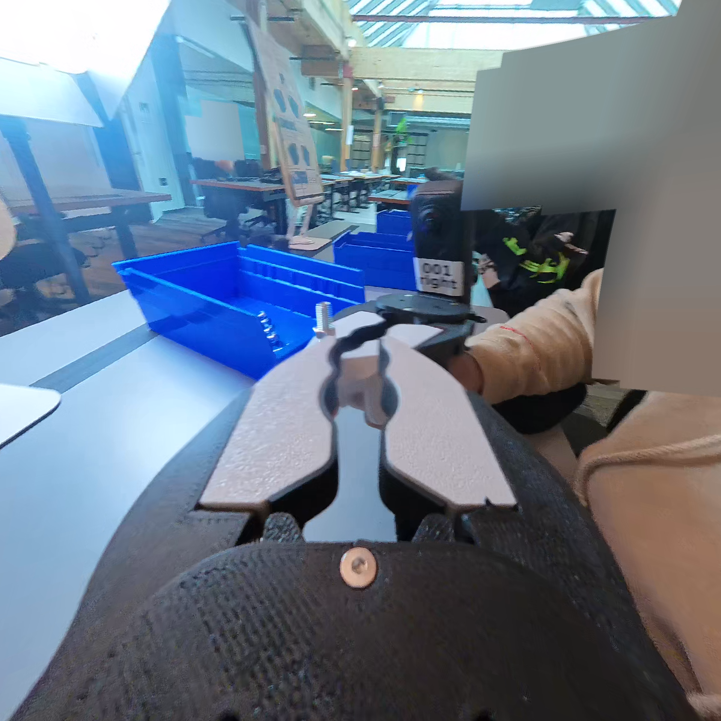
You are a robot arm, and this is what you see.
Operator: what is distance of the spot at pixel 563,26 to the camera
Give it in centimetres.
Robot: 423.9 cm
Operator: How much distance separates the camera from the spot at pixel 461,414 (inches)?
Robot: 3.4 in
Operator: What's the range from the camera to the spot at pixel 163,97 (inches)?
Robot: 184.1 in
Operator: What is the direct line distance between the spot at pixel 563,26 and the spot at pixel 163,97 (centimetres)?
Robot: 593.6 cm
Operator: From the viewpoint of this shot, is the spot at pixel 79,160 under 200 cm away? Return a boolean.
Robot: false
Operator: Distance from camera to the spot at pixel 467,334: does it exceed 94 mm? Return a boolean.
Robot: true
